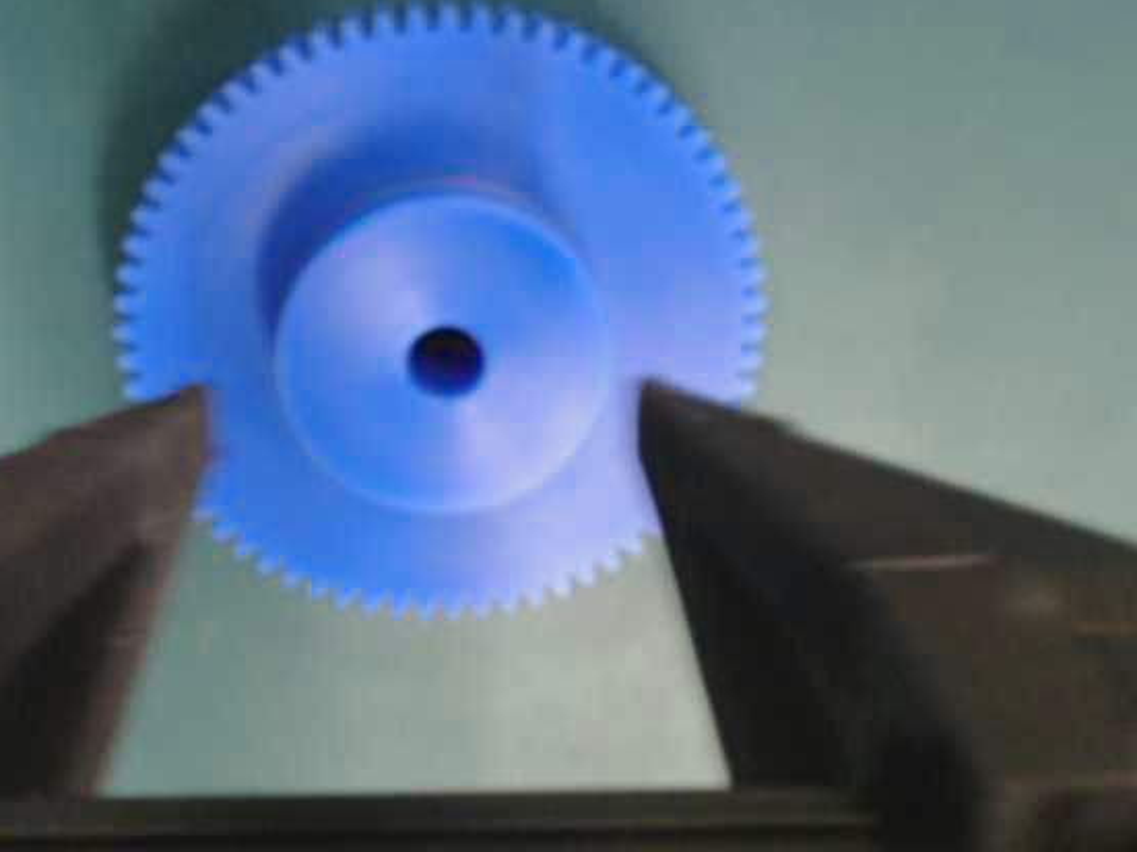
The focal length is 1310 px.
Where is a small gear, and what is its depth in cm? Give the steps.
Position in the image: (440, 359)
Opposite edges: (280, 45), (607, 566)
Size in pixels = √((607 - 280)² + (566 - 45)²) = 615 px
Real size ≈ 10.3 cm
Distance from the camera = focal length × real size / size in pixels = 1310 × 10.3 / 615 = 21.9 cm
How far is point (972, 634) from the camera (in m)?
0.090
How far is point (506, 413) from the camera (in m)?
0.206
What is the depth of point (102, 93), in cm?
20.9
